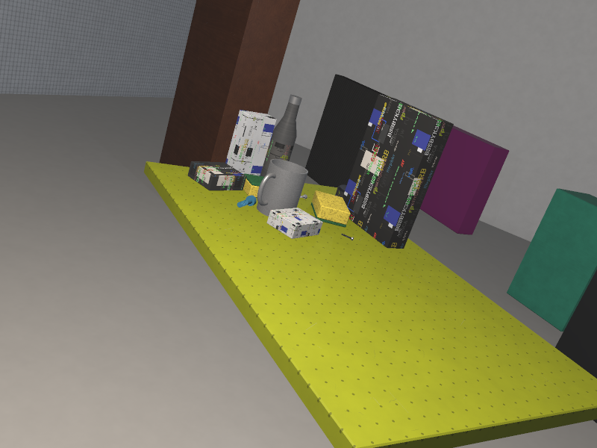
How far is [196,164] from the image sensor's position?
130.1cm

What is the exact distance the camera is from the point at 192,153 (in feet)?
8.841

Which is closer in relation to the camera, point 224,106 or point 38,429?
point 38,429

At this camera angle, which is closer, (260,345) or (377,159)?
(377,159)

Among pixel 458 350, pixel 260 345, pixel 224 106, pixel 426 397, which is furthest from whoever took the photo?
pixel 224 106

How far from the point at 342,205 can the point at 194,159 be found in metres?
1.475

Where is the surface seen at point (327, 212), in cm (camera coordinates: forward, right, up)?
(130.6, 6.6, 2.6)

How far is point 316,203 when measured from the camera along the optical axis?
4.451ft

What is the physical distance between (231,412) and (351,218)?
2.069ft

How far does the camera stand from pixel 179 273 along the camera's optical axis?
7.160 feet

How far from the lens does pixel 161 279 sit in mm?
2099

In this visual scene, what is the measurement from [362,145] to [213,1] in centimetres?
160.8

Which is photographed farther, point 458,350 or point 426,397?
point 458,350

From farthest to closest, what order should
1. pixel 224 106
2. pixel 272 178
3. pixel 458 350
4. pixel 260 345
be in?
pixel 224 106, pixel 260 345, pixel 272 178, pixel 458 350

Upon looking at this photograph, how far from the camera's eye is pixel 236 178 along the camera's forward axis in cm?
131.5

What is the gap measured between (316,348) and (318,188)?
81.3cm

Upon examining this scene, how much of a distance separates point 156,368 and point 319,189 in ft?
2.260

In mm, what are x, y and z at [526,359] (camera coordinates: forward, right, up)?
(970, 388, -230)

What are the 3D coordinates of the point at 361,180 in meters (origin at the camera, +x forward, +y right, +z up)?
(1.364, 0.151, 0.104)

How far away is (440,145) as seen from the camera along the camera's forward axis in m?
1.222

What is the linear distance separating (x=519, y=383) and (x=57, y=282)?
4.943 feet

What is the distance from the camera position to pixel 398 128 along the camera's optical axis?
127.4cm

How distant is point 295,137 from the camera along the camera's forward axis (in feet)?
4.633
